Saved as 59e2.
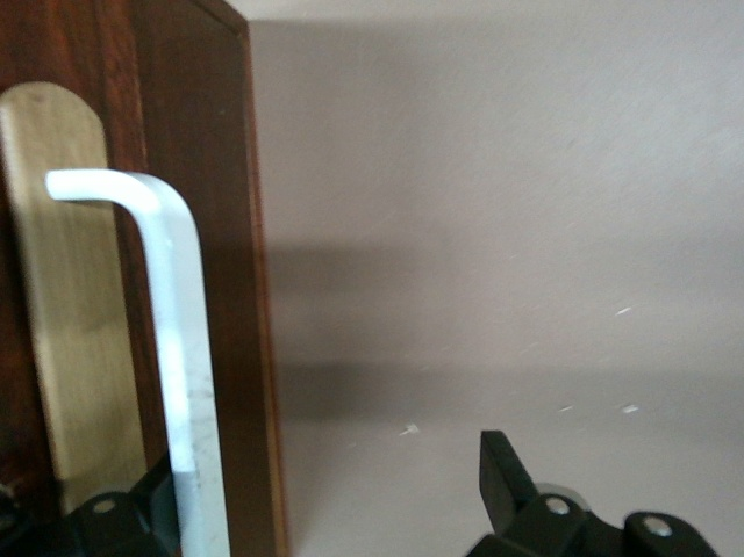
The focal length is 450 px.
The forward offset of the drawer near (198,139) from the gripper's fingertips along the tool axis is 43mm.
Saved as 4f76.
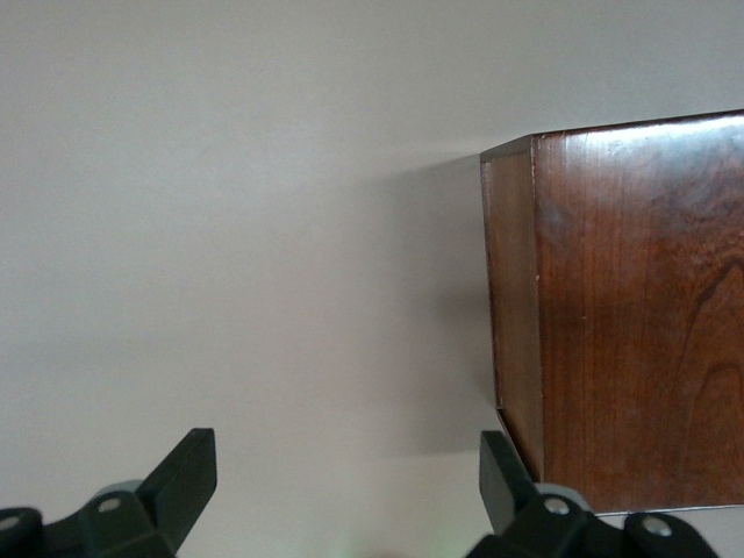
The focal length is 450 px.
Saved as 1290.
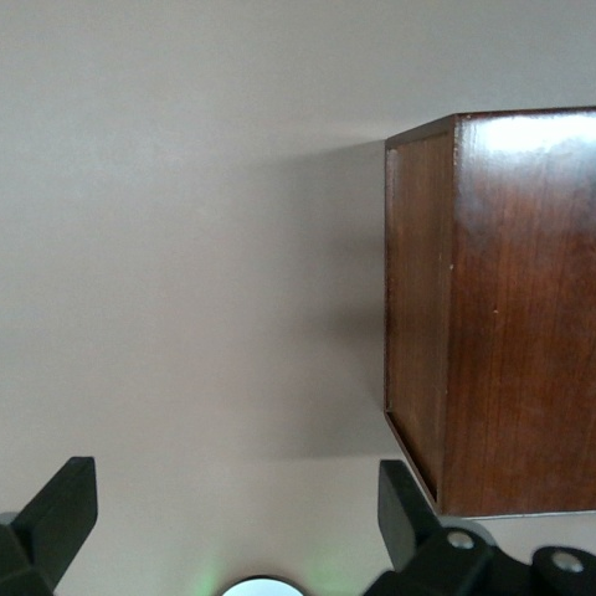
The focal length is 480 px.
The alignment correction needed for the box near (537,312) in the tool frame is 227mm to the right and 36mm up.
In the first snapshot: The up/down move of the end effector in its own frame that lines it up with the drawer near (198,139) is 122mm up.
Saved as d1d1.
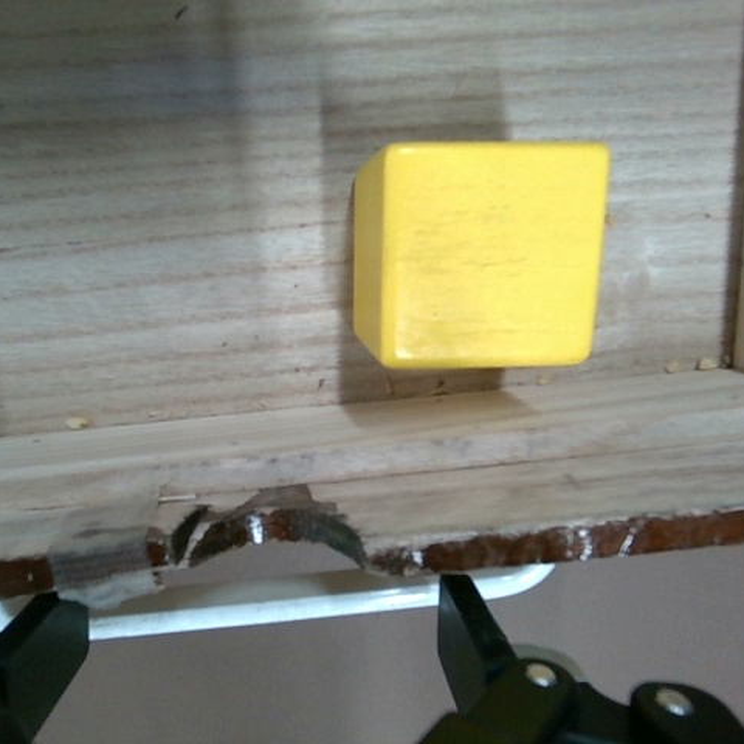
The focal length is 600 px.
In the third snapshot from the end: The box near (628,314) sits 372mm from the camera.
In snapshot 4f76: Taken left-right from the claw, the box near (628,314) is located 220mm to the right.
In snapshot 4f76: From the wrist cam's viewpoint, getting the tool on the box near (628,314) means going up.
